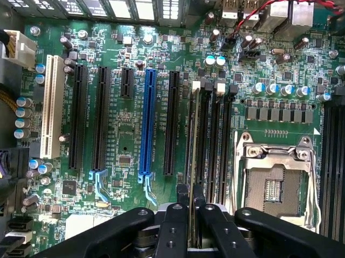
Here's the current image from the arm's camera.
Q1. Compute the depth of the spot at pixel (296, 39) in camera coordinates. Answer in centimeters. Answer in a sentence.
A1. Seen from the camera, the spot at pixel (296, 39) lies at a depth of 19.2 centimeters.

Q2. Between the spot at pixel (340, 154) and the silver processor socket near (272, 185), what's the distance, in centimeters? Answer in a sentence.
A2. Measured in 3D, the distance from the spot at pixel (340, 154) to the silver processor socket near (272, 185) is 6.9 centimeters.

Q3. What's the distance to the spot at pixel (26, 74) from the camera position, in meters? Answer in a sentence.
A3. The spot at pixel (26, 74) appears at a camera distance of 0.185 meters.

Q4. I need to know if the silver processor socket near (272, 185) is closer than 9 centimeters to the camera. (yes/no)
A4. no

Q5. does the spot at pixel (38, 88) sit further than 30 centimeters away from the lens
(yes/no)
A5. no

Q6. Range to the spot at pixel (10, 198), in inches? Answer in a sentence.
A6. Looking through the camera, the spot at pixel (10, 198) is about 6.6 inches away.

